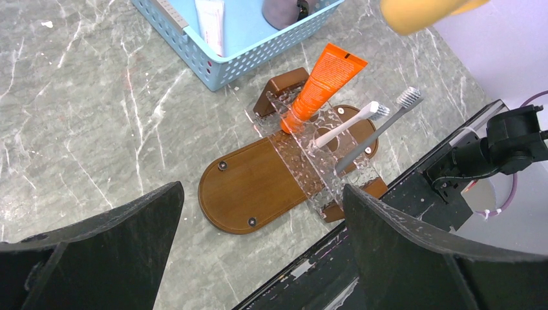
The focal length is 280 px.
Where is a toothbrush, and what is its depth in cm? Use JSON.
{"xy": [410, 98], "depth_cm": 25.2}
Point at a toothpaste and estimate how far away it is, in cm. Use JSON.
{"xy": [208, 20], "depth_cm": 43.0}
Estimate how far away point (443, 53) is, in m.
0.679
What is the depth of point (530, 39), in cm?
59.6
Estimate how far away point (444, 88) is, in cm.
62.6
